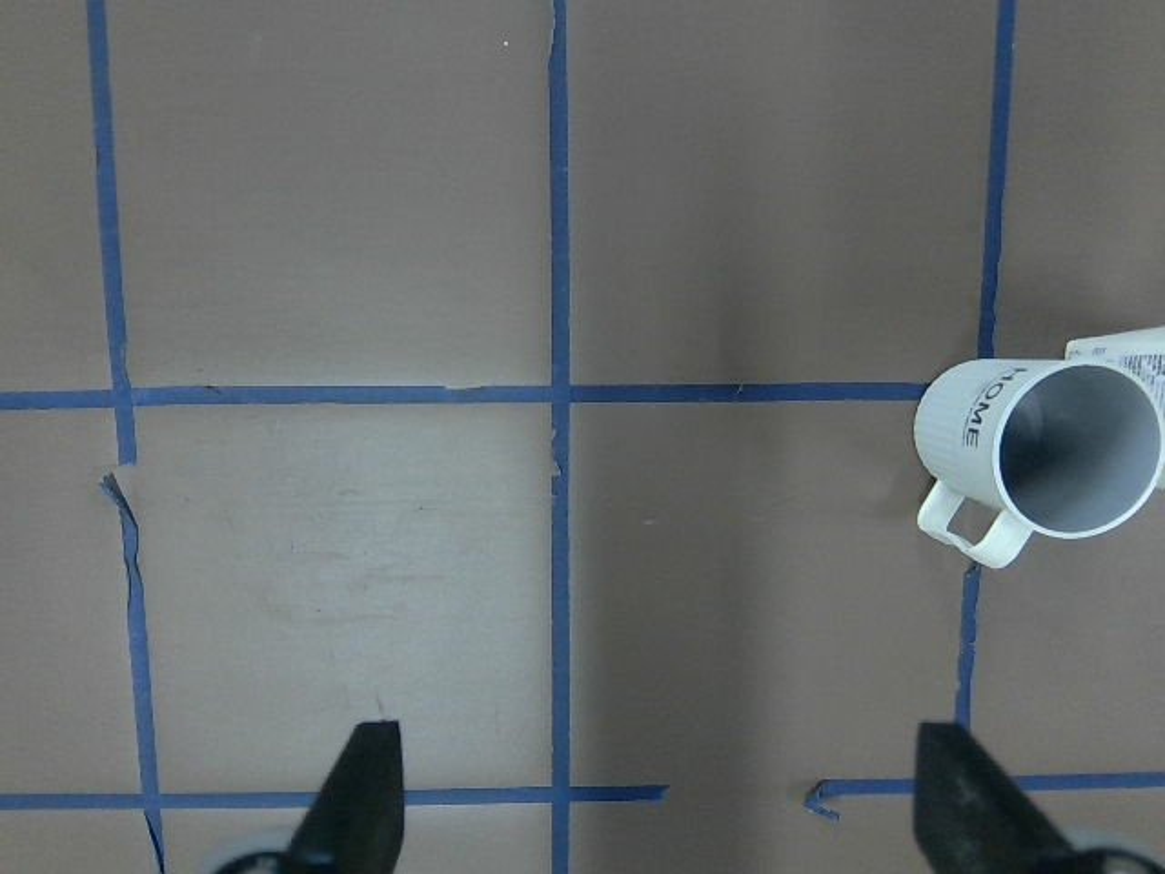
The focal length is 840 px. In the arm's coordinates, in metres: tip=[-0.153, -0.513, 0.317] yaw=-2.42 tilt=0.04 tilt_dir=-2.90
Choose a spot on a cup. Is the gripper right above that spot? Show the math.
Cup: at (1053, 445)
Spot straight below the gripper: (592, 474)
Offset right in the picture ~ 0.252 m
Offset up in the picture ~ 0.015 m
Picture right, in the arm's axes = (cos(yaw), sin(yaw)) = (cos(-2.42), sin(-2.42)) = (-0.751, -0.661)
Picture up, in the arm's axes = (-sin(yaw), cos(yaw)) = (0.661, -0.751)
Move = offset right * picture right + offset up * picture up = 0.252 * (-0.751, -0.661) + 0.015 * (0.661, -0.751) = (-0.179, -0.178) m
Target = tip + move = (-0.153, -0.513) + (-0.179, -0.178) = (-0.332, -0.691) m
Length of the move = sqrt((-0.179)**2 + (-0.178)**2) = 0.252 m
Lined up (within 0.02 m)? 0.252 >= 0.02, so no
